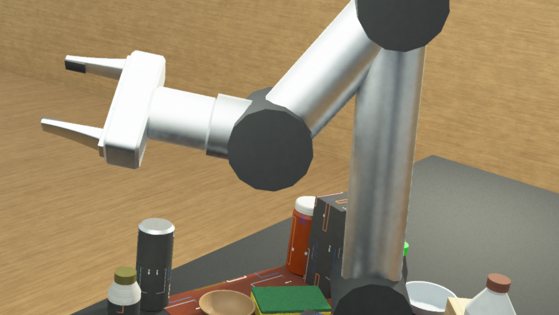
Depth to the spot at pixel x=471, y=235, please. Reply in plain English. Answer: Close to 154.6 cm.
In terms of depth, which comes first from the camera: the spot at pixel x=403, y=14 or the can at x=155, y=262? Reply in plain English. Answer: The spot at pixel x=403, y=14 is nearer.
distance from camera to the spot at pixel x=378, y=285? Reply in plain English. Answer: Approximately 86.2 cm.
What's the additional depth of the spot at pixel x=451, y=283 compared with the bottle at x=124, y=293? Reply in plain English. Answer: Something like 31.0 cm.
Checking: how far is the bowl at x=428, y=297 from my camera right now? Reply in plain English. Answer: It's about 125.0 cm away.
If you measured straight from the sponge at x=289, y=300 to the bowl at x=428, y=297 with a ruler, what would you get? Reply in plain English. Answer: Estimated: 25.6 cm.
